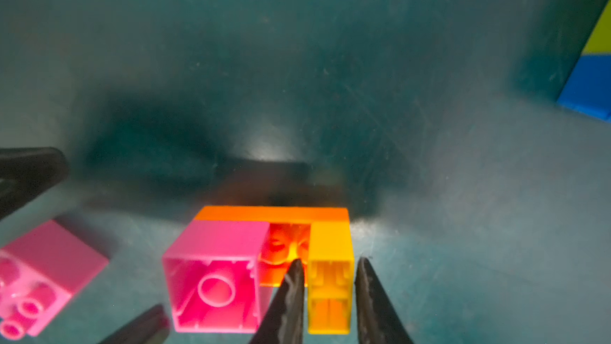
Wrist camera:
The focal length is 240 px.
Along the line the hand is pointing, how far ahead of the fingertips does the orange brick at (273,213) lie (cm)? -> 1.3 cm
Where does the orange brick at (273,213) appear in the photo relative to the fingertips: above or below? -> above
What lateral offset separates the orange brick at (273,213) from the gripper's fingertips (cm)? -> 2.3 cm to the left
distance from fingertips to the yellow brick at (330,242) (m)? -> 0.017 m
